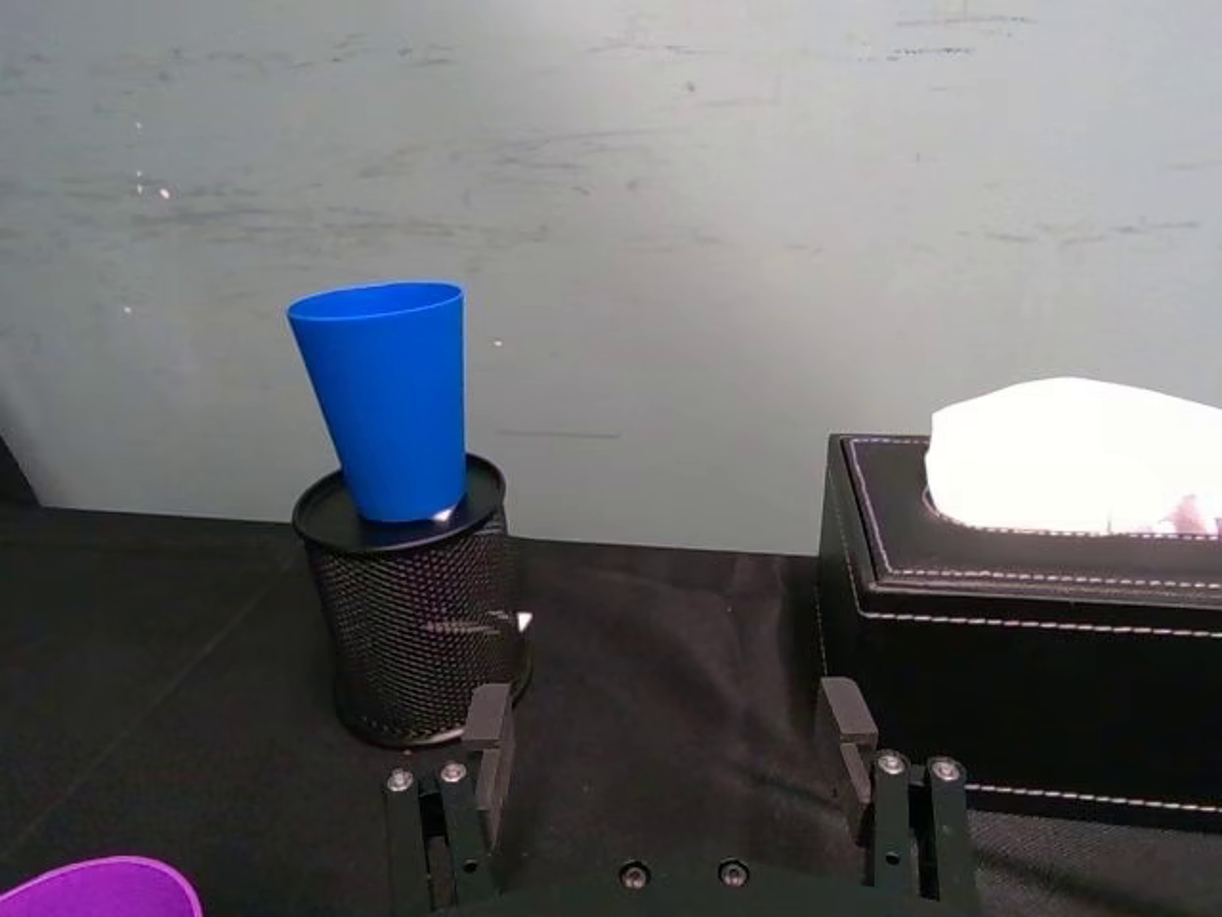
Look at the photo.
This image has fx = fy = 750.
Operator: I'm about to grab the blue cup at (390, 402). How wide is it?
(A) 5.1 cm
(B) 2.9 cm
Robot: A
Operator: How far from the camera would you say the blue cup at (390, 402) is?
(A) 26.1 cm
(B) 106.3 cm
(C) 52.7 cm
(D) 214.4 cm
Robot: A
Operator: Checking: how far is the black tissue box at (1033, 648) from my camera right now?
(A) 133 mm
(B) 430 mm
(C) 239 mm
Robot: C
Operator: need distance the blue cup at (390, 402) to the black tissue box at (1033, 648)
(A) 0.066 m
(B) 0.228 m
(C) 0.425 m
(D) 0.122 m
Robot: B
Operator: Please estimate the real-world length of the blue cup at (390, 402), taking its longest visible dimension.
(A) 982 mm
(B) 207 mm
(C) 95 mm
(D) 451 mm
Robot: C
